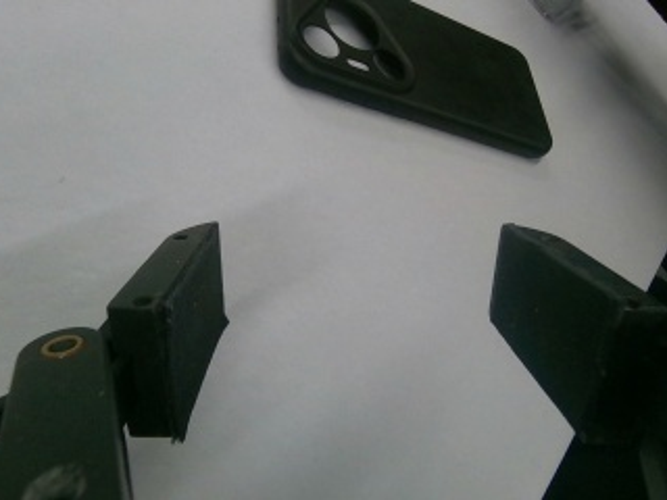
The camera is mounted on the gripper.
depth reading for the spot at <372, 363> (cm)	16.1
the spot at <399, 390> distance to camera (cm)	16.2
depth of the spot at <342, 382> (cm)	15.2
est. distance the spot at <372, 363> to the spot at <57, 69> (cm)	14.5
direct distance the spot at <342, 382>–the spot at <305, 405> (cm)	1.6
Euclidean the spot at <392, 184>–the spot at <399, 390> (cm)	8.7
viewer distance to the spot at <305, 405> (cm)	14.3
